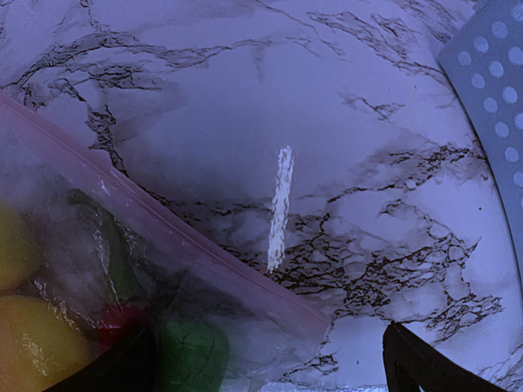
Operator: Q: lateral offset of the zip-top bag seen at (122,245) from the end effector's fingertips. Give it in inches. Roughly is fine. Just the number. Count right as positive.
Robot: -3
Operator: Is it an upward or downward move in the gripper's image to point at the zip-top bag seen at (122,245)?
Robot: up
